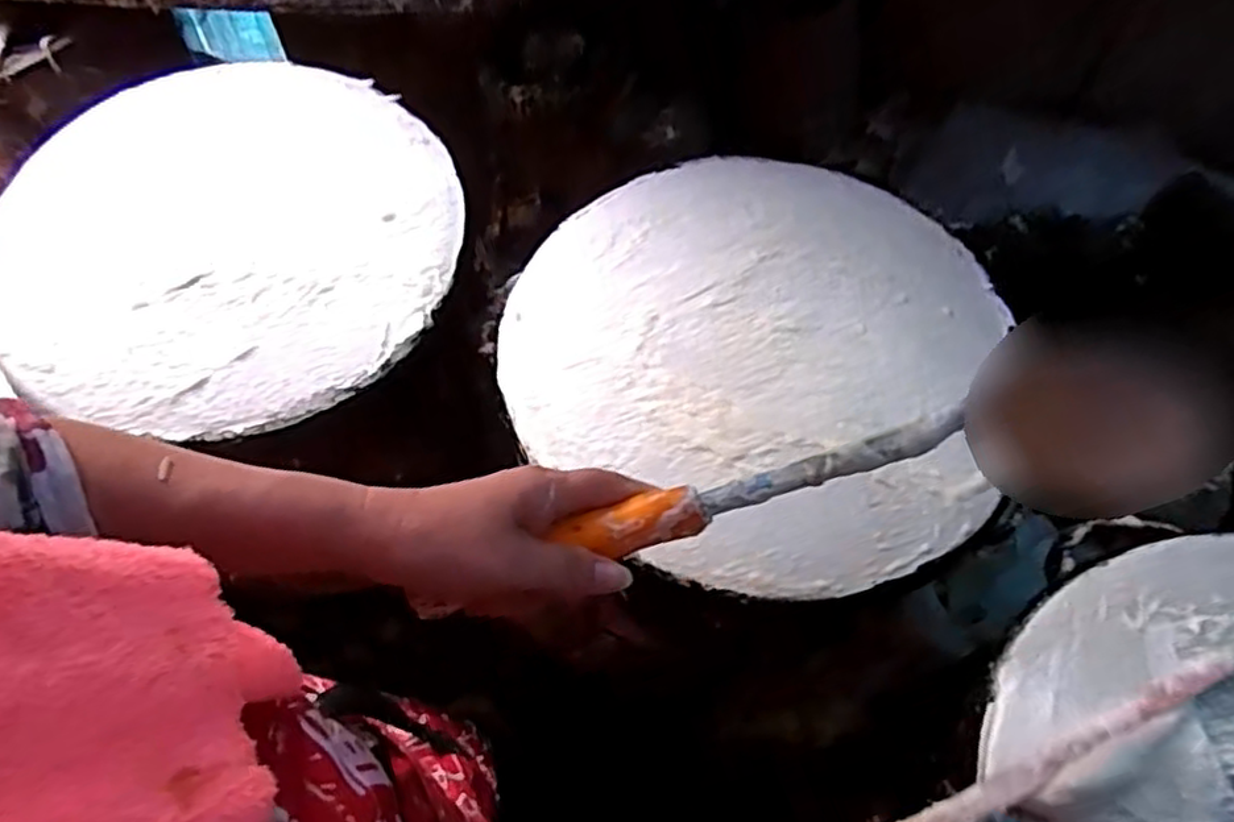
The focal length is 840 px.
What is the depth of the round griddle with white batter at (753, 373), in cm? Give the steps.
Opposite edges: (496, 334), (1007, 334)
Real span: about 36.3 cm
Span in pixels = 1007 - 496 = 511 px
Distance = focal length * real span / span in pixels = 840 * 36.3 / 511 = 59.7 cm
